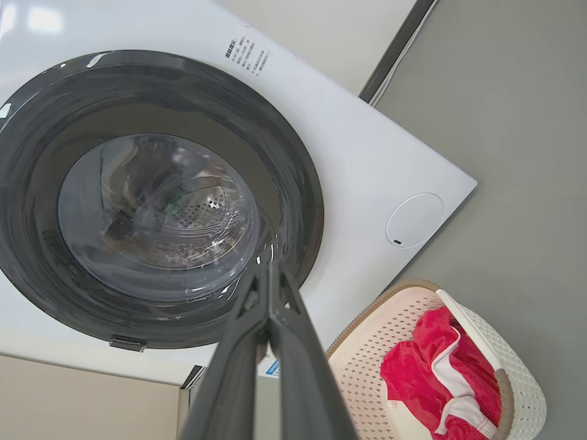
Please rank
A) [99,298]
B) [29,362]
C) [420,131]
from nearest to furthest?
1. [99,298]
2. [420,131]
3. [29,362]

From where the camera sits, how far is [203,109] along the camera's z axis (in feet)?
1.307

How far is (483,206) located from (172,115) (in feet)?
1.796

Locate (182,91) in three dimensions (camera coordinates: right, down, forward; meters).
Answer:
(-0.139, -0.160, 0.381)

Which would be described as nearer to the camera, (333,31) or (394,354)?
(394,354)

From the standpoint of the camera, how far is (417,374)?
50.9cm

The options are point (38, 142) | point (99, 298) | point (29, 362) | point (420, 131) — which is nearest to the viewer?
point (38, 142)

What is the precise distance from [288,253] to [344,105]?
24.8 centimetres

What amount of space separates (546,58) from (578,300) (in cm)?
44.3

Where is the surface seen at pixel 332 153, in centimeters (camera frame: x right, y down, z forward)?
(5.9, -10.3, 48.6)

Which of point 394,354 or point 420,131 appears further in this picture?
point 420,131

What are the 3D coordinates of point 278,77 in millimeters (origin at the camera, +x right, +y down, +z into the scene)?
(-21, -187, 413)

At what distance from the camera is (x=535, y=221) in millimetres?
497

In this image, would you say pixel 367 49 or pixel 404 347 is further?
pixel 367 49

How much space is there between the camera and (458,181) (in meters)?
0.573

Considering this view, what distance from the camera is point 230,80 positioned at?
1.277 feet

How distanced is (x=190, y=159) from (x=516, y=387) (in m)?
0.497

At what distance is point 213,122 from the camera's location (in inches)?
16.16

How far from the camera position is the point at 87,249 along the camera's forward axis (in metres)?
0.483

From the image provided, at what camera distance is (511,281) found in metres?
0.490

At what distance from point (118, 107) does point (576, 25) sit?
29.65 inches

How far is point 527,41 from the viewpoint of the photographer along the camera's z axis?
642 mm

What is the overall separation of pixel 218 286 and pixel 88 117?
0.342 m
